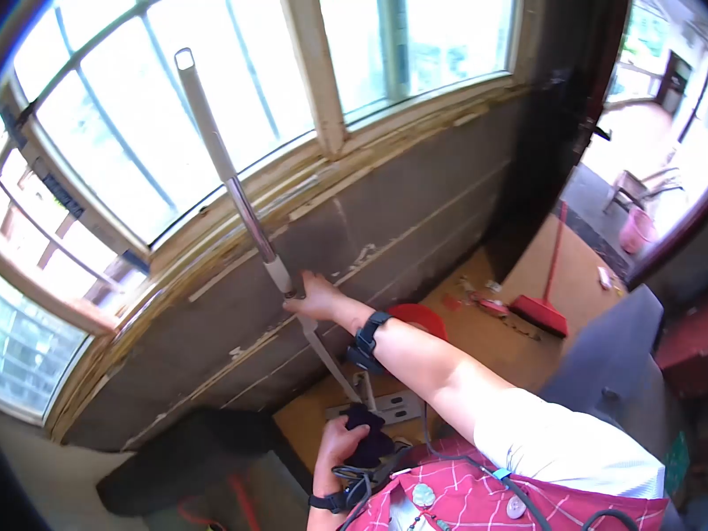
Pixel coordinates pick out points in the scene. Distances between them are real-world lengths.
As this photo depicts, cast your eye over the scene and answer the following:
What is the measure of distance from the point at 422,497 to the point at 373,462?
0.398m

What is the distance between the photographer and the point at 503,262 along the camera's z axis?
1.603m

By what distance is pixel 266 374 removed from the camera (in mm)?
897

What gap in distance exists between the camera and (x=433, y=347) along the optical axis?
31.7 cm

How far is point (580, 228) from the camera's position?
4.225 feet

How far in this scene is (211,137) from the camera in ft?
1.003

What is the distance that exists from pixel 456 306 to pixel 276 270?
3.341ft

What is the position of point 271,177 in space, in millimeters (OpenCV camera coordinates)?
(-153, -160, 465)

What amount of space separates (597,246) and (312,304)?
1778mm

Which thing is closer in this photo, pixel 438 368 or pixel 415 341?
pixel 438 368

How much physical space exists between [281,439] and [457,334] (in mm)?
945

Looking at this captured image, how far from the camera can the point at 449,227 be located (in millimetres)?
963

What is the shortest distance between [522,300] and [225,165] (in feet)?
4.433

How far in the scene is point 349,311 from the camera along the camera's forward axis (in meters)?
0.405

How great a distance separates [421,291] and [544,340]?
2.307 feet

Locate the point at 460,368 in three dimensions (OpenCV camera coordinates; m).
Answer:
(0.124, 0.122, 0.286)

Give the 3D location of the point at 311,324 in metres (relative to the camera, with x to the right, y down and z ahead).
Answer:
(-0.098, 0.135, 0.608)

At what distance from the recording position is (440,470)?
0.225 metres

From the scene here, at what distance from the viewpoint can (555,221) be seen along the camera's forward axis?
4.473 feet
